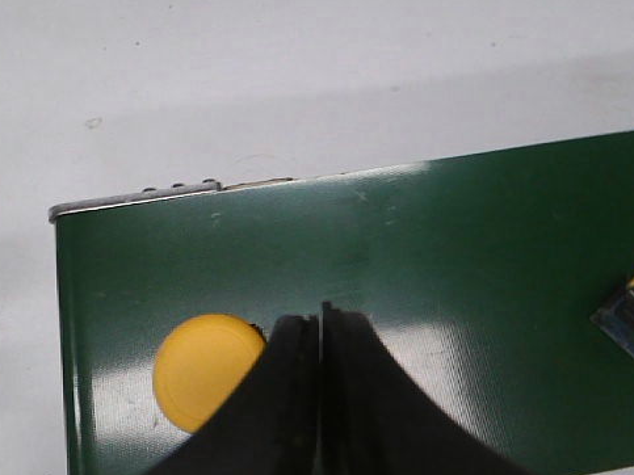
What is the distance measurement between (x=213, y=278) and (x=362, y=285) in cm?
6.7

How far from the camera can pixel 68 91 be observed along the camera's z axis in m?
0.380

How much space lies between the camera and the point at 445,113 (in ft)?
1.244

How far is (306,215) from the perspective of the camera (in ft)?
0.967

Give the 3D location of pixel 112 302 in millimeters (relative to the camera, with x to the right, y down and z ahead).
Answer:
(-90, 28, 285)

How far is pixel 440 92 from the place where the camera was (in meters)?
0.382

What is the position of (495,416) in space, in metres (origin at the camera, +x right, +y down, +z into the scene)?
(0.075, 0.075, 0.275)

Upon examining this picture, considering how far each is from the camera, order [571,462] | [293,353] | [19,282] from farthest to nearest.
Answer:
[19,282] > [571,462] > [293,353]

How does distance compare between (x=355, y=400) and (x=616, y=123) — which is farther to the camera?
(x=616, y=123)

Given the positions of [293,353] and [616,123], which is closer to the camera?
[293,353]

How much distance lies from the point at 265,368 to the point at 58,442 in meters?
0.286

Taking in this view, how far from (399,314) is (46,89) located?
0.250 meters

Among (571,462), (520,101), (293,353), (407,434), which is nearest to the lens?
(407,434)

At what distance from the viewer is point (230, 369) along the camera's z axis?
0.224 metres

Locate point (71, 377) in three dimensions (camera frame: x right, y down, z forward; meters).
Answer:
(-0.105, 0.059, 0.279)

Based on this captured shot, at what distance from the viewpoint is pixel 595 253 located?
11.38 inches

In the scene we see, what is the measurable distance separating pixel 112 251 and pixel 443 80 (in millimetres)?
217

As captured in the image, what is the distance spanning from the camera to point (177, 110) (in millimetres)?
378

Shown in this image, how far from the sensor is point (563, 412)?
0.900 feet

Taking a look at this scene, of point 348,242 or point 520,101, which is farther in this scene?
point 520,101

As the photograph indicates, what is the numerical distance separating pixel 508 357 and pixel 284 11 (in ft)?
0.806

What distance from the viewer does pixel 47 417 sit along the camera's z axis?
340 millimetres

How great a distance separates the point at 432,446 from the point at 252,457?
0.066 feet
